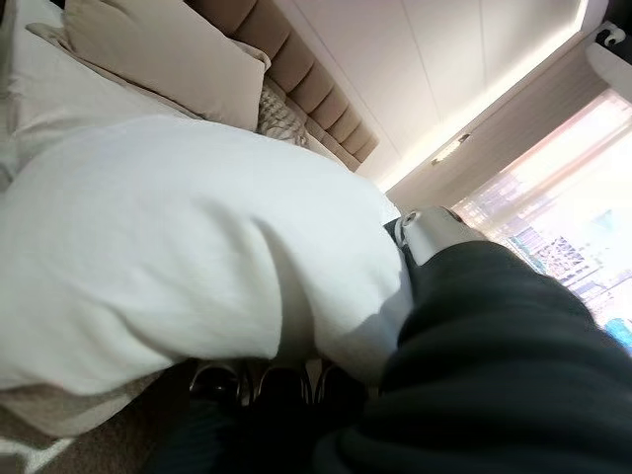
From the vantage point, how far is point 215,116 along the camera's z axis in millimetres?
1004

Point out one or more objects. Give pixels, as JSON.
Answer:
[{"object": "white cloth", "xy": [178, 247]}, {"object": "beige pillow", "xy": [158, 60]}]
